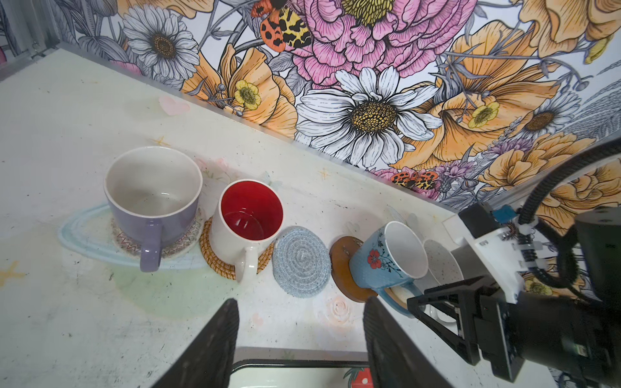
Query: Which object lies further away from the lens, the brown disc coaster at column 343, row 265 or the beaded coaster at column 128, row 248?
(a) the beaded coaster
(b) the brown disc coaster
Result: (b)
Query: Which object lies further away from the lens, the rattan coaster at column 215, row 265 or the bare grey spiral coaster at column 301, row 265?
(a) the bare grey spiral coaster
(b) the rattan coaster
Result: (a)
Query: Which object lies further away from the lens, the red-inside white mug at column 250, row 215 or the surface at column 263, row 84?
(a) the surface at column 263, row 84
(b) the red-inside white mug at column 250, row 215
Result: (a)
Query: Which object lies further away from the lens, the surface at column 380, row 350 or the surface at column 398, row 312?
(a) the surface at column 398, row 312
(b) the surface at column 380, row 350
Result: (a)
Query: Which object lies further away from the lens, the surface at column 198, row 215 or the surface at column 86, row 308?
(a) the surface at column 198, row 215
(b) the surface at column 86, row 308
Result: (a)
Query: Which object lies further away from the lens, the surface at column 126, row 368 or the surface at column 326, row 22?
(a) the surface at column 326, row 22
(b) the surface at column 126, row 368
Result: (a)
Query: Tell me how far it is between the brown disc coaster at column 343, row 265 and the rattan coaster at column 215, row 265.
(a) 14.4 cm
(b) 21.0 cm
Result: (b)
